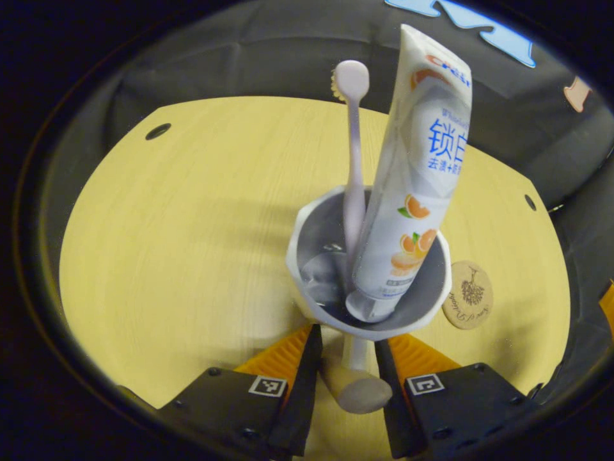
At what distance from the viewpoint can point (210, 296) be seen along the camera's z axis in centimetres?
16.1

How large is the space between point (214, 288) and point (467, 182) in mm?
407

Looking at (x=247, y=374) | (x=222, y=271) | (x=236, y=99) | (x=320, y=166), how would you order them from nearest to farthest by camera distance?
1. (x=247, y=374)
2. (x=222, y=271)
3. (x=320, y=166)
4. (x=236, y=99)

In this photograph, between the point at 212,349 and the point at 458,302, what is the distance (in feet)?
0.837

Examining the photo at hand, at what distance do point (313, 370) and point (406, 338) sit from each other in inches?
2.47

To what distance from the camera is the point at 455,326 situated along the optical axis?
0.156 m

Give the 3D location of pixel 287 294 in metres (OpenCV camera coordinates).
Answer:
(-0.018, 0.062, 0.168)

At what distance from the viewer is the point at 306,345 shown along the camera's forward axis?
109 mm

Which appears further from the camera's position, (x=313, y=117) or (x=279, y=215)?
(x=313, y=117)

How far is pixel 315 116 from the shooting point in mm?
303

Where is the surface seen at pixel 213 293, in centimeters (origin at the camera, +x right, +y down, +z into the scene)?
(-8.6, 6.2, 16.3)

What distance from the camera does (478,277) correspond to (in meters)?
0.181

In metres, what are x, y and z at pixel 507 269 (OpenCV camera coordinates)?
(0.300, 0.068, 0.193)

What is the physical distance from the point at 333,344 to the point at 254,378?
3.72 inches

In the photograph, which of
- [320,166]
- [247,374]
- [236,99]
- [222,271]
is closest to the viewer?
[247,374]

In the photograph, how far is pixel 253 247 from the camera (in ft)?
0.611

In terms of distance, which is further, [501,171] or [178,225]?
[501,171]

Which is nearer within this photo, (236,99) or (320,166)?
(320,166)

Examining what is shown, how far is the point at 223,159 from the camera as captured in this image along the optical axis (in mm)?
238

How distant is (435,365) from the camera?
0.066m

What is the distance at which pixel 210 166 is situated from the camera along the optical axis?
0.231 metres

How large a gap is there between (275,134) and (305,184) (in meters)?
0.119

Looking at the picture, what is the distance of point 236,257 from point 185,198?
4.25 inches
